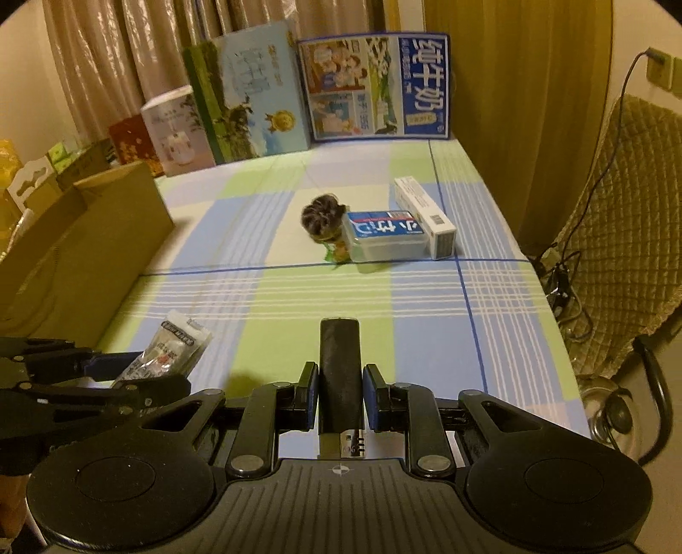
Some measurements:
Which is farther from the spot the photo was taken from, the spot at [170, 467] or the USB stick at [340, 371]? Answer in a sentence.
Of the spot at [170, 467] and the USB stick at [340, 371], the camera is farther from the USB stick at [340, 371].

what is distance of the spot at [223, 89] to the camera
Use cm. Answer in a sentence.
The distance between the lens and the spot at [223, 89] is 48.7 cm.

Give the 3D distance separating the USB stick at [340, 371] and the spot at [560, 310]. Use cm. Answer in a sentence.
As the crow flies, the USB stick at [340, 371] to the spot at [560, 310] is 65.5 cm.

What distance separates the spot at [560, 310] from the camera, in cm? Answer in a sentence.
The image puts the spot at [560, 310] at a depth of 58.6 cm.

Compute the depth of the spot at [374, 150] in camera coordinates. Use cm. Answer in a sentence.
The z-distance from the camera to the spot at [374, 150] is 56.3 cm.

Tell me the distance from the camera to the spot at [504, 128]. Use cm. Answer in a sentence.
Along the camera's viewing axis, the spot at [504, 128] is 62.0 cm out.

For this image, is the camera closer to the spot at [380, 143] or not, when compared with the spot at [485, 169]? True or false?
True.

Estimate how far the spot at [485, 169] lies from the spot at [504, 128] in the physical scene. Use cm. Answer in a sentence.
The vector from the spot at [504, 128] to the spot at [485, 169] has a length of 12.5 cm.

